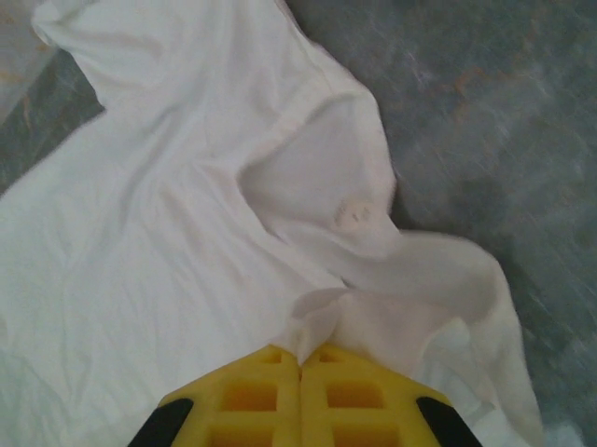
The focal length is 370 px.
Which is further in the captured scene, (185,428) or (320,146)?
(320,146)

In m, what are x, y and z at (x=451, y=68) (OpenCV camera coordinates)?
(0.086, -0.087, 0.208)

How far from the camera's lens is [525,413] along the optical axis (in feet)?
0.624

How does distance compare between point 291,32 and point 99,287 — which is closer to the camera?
point 291,32

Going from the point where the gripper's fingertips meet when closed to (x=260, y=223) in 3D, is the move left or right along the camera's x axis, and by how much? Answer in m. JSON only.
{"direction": "left", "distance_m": 0.031}

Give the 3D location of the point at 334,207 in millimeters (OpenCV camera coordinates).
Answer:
(21, -9, 241)

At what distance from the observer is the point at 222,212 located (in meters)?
0.280

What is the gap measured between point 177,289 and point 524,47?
0.290m

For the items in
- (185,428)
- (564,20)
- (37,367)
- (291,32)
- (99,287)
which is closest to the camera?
(185,428)

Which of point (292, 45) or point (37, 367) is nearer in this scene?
point (292, 45)

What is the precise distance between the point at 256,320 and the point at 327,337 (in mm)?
192

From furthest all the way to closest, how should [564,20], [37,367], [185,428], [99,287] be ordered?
1. [37,367]
2. [99,287]
3. [564,20]
4. [185,428]

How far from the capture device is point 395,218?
0.740 ft

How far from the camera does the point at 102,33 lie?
327mm

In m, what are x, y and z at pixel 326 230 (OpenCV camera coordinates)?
(0.016, 0.006, 0.236)

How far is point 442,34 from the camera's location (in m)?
0.209

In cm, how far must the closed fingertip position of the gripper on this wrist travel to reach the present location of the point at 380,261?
13.9

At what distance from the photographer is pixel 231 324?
11.08 inches

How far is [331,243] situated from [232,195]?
0.086 m

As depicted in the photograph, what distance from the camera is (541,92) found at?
19.0cm

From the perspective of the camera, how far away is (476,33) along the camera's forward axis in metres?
0.201

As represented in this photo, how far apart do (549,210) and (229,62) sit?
0.232 m

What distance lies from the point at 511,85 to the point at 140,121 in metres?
0.278

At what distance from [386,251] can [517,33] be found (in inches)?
5.43

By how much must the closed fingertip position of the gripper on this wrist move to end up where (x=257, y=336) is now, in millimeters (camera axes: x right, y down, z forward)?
(-34, 52, 179)

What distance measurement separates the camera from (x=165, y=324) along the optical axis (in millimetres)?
311

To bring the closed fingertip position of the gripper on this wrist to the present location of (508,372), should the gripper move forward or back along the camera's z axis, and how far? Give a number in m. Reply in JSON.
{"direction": "forward", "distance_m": 0.097}
